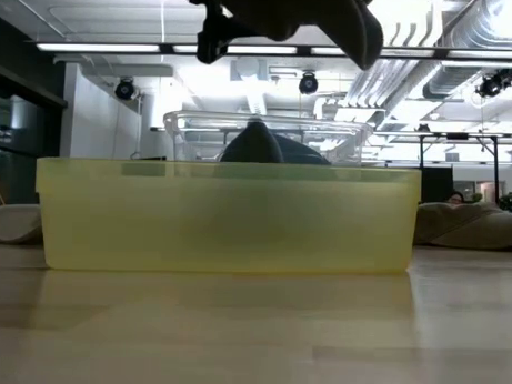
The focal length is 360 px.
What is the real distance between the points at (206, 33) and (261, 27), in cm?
6.8
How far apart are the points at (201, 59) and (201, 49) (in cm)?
1.2
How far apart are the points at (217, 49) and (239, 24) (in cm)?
5.9
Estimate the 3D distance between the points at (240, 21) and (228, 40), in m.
0.031
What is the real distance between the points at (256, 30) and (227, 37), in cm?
3.5
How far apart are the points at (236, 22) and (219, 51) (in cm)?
5.7
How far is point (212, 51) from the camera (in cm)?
43.7
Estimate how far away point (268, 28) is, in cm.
41.7
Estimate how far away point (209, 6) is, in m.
0.417
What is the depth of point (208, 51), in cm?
43.6
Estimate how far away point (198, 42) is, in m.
0.434
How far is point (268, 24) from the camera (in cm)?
41.7
